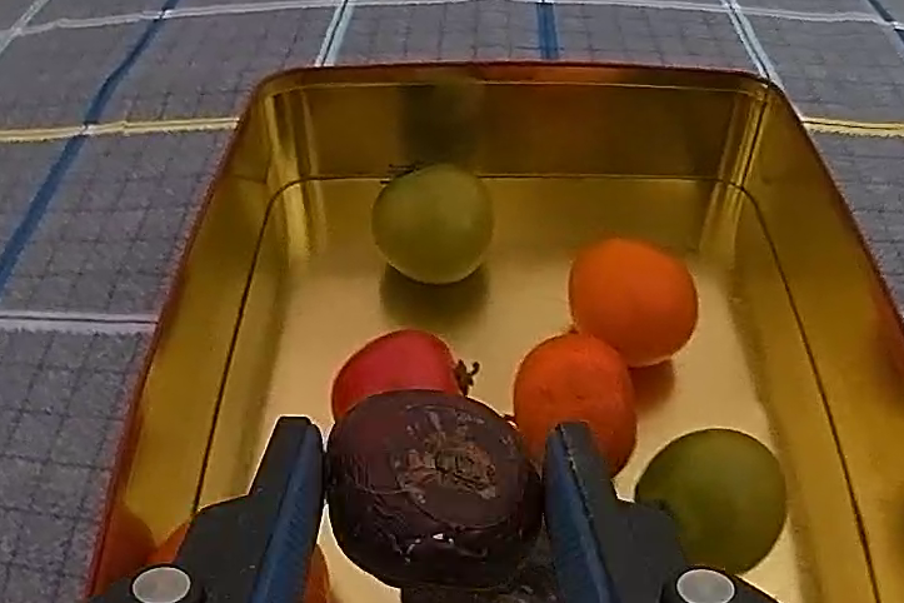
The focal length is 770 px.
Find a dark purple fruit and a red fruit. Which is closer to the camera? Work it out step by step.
Dark purple fruit: at (435, 491), depth ≈ 11.0 cm
Red fruit: at (400, 362), depth ≈ 18.6 cm
Compare the depths: 11.0 < 18.6
Closer to the camera: dark purple fruit
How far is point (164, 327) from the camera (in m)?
0.171
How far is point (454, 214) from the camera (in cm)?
22.7
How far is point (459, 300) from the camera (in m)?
0.239
